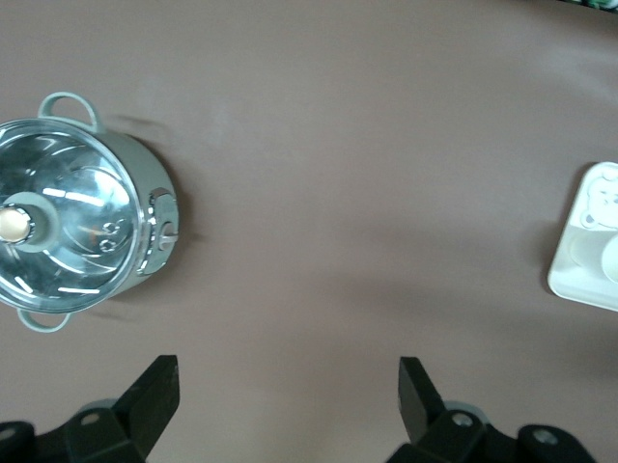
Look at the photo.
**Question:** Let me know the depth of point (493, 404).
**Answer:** 0.632 metres

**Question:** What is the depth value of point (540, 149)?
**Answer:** 0.573 metres

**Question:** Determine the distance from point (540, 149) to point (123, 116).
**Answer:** 0.644 metres

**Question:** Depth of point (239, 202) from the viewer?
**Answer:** 0.587 metres

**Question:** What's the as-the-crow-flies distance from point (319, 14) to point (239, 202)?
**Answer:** 0.303 metres

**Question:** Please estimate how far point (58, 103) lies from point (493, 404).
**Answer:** 0.853 metres

